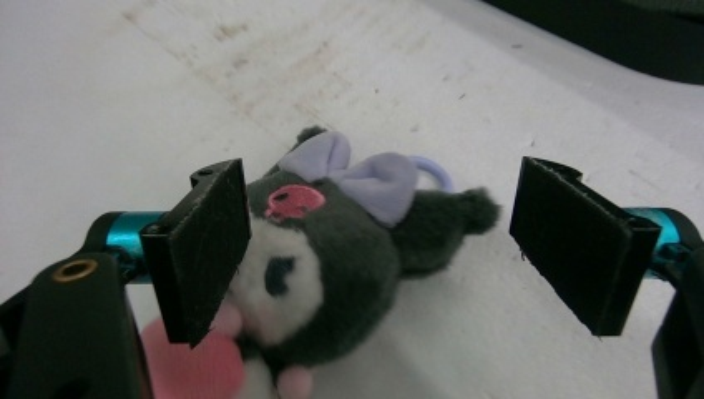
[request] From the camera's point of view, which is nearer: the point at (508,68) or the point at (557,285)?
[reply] The point at (557,285)
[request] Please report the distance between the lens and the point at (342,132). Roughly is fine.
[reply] About 18 centimeters
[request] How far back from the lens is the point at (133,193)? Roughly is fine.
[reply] About 17 centimeters
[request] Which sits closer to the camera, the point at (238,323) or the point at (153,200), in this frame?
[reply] The point at (238,323)
